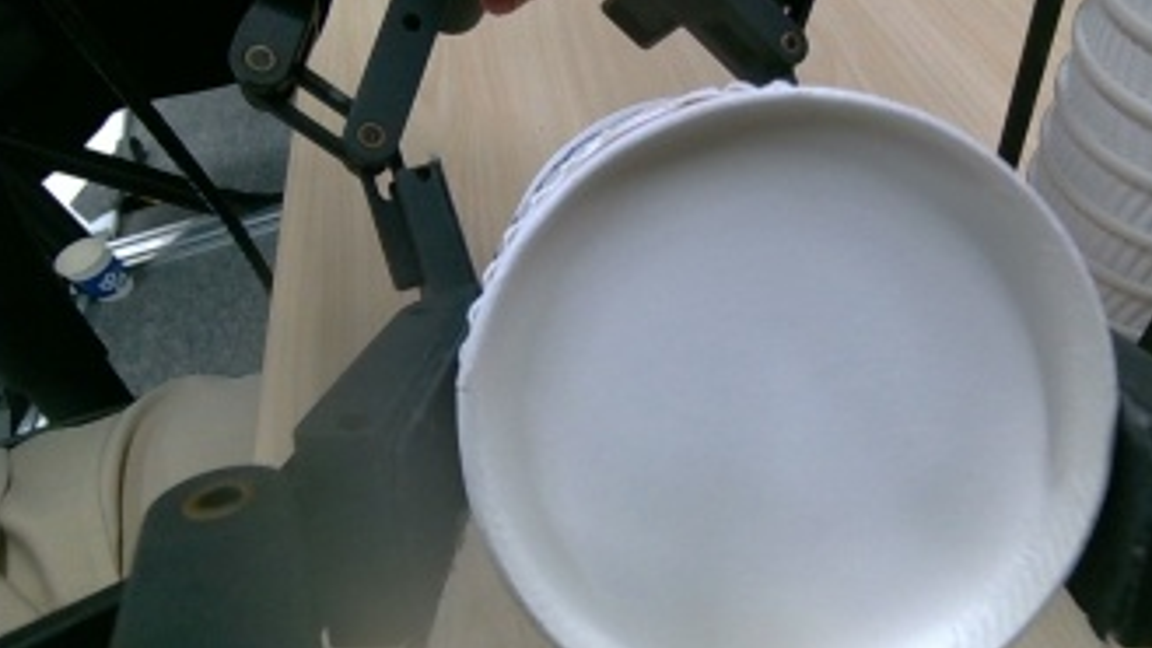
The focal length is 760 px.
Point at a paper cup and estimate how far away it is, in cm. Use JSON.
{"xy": [789, 383], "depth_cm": 7.6}
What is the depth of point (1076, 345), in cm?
7.4
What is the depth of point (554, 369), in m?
0.074
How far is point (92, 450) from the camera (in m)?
0.356
